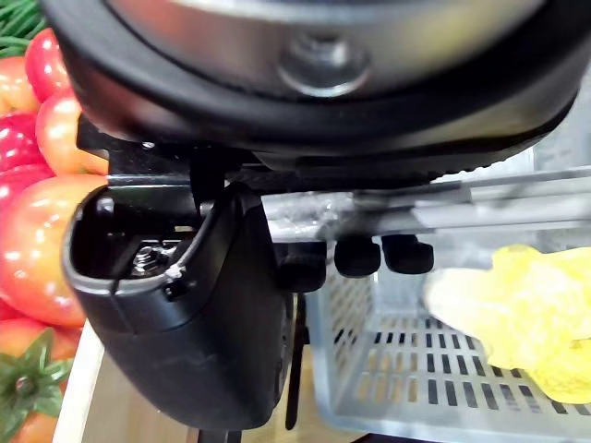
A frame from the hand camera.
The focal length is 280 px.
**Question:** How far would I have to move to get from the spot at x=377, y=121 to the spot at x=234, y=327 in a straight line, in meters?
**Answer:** 0.053

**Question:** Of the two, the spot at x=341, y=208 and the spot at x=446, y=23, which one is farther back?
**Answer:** spot at x=341, y=208

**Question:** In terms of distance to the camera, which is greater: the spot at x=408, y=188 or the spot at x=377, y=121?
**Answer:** spot at x=408, y=188

